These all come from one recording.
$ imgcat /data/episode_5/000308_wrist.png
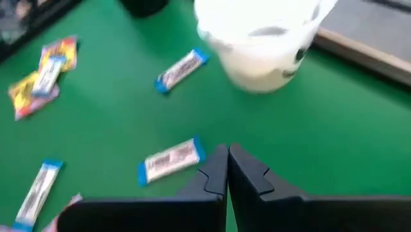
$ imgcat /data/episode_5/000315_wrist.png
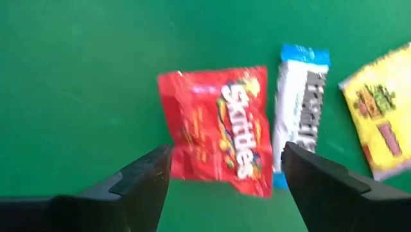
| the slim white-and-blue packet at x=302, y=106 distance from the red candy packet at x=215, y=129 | 6 cm |
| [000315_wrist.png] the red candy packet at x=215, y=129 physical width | 6 cm |
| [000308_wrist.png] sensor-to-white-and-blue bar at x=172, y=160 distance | 27 cm |
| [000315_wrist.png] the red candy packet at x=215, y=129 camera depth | 13 cm |
